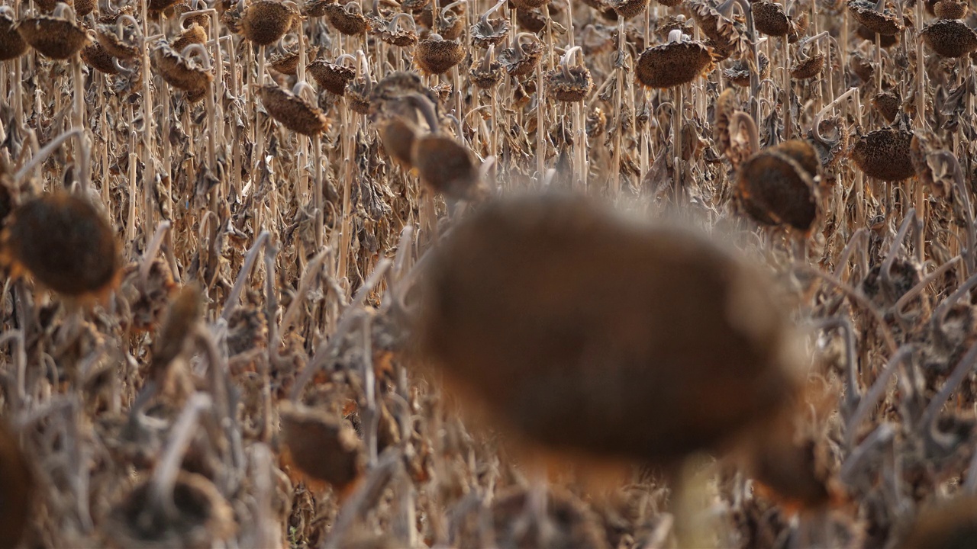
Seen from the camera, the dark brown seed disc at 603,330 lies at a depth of 699 mm.
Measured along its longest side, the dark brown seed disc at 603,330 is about 175 mm.
